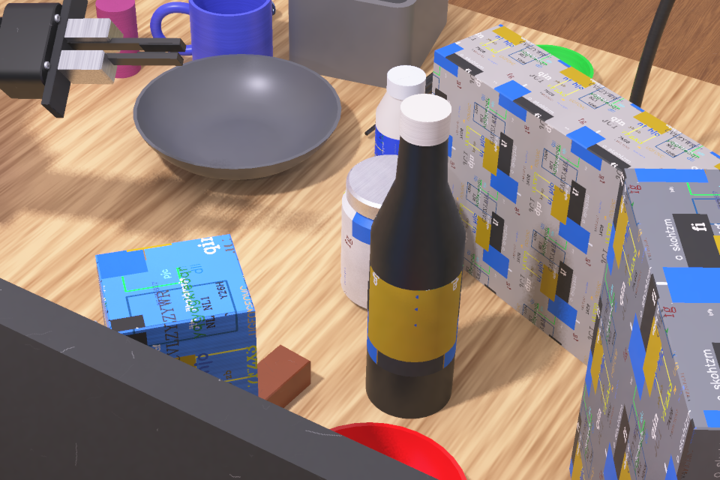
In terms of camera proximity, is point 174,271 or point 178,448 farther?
point 174,271

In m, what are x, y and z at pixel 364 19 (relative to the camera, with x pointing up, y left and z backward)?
(0.196, -0.004, -1.197)

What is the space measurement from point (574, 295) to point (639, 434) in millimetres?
262

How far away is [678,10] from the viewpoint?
107.25 inches

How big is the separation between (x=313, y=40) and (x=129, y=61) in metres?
0.376

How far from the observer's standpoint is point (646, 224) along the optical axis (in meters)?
0.689

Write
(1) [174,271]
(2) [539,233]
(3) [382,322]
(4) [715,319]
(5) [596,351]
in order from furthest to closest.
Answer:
(2) [539,233] > (3) [382,322] > (5) [596,351] > (1) [174,271] > (4) [715,319]

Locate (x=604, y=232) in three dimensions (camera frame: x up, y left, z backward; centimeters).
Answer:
(0.5, -16.0, -88.4)

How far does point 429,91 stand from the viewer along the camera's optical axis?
1.217m

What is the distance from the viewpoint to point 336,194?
1107mm

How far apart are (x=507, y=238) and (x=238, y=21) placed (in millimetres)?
355

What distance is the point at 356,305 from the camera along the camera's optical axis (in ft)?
3.284

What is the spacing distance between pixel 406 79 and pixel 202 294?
39.6 centimetres

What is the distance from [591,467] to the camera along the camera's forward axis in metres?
0.805

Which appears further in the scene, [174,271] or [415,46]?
[415,46]

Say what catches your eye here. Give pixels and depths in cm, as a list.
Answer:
- mug (222,28): 118.6 cm

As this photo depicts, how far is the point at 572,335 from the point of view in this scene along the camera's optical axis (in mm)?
955

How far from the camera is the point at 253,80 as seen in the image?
1198 mm
